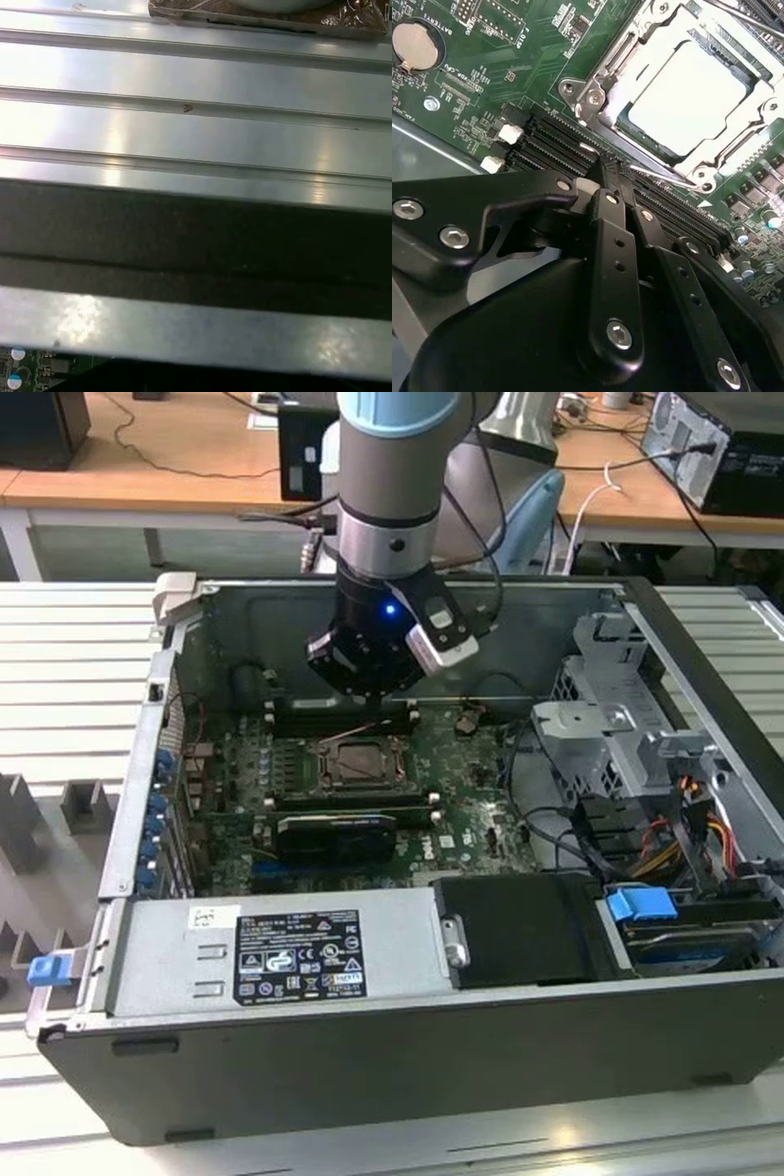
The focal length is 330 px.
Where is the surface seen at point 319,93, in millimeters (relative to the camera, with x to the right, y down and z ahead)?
(83, -69, 217)

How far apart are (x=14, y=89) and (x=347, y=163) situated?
0.23 m

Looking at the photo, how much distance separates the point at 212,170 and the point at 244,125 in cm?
3.7

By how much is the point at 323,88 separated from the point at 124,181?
14.7 centimetres

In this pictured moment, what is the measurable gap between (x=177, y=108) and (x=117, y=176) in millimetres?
61

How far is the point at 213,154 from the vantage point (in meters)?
0.22

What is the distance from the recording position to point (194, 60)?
21.8 cm

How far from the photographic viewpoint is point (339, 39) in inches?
8.63

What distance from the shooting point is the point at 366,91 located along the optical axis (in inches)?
8.54

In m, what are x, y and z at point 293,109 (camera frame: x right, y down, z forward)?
(0.065, -0.058, 0.216)

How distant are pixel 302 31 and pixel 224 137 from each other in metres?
0.09

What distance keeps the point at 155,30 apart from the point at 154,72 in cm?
3.0

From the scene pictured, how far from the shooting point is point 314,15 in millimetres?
212

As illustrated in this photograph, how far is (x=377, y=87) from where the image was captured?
0.712 feet

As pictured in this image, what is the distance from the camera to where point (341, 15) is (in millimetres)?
212

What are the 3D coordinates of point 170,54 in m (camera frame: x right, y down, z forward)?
(-0.017, -0.095, 0.218)

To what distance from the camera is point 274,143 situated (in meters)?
0.22

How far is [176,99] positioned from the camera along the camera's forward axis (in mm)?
217
